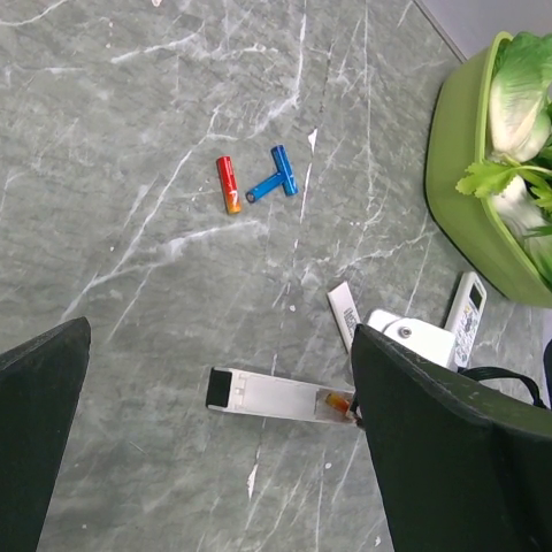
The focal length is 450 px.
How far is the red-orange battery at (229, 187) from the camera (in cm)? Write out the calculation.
Real span ~ 4.4 cm
Edge pixels: (222, 156), (235, 213)
Span in the image = sqrt((235 - 222)**2 + (213 - 156)**2) = 58 px
Distance = focal length * real span / span in the image = 450 * 4.4 / 58 = 34.1 cm
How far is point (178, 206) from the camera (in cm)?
32.1
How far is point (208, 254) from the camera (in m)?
0.333
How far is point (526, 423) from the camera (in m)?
0.071
